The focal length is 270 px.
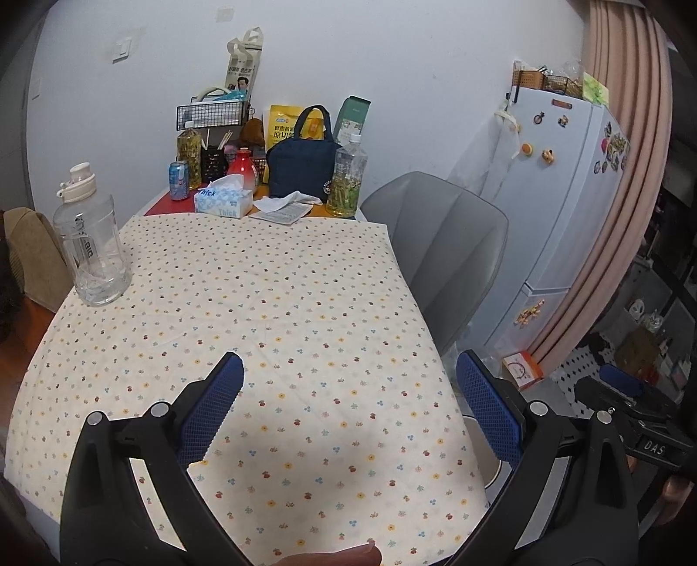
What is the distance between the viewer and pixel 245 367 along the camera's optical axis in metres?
0.310

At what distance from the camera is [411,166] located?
1110 mm

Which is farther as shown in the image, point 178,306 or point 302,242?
point 302,242

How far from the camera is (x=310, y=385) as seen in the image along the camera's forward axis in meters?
0.310

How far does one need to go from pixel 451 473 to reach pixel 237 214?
65.9cm

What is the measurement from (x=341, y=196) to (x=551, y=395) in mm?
1651

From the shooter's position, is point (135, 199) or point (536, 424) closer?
point (536, 424)

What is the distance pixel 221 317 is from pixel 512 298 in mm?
1162

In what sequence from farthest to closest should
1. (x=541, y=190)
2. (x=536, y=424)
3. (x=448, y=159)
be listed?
1. (x=448, y=159)
2. (x=541, y=190)
3. (x=536, y=424)

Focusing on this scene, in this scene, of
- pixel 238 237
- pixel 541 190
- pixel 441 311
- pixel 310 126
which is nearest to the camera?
pixel 238 237

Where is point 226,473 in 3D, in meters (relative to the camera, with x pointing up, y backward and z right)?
(-0.196, -0.196, -0.122)

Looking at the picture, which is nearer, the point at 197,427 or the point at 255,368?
the point at 197,427

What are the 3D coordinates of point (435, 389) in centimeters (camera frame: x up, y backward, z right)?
(-15.2, -33.4, 12.0)

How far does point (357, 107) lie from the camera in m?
0.857

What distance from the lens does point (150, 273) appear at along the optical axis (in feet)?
1.312

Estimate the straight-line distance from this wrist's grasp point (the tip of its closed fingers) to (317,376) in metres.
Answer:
0.215

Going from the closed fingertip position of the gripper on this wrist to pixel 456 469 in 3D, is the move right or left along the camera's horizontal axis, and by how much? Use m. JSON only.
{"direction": "right", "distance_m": 0.128}

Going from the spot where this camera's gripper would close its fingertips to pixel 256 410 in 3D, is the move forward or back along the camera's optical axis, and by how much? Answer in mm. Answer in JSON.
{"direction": "forward", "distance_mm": 135}

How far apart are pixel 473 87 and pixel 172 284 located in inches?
52.82

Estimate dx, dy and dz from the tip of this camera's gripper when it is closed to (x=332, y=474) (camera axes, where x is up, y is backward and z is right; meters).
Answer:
(-0.167, -0.092, -0.016)

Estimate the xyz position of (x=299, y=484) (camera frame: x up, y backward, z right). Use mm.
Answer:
(-206, -207, -49)

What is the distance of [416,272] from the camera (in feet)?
2.674

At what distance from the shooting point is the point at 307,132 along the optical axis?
0.785 m

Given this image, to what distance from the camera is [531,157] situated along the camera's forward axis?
0.869 m

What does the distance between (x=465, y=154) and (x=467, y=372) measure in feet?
4.240

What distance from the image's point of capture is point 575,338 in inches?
41.04

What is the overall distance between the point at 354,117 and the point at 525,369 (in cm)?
151.1
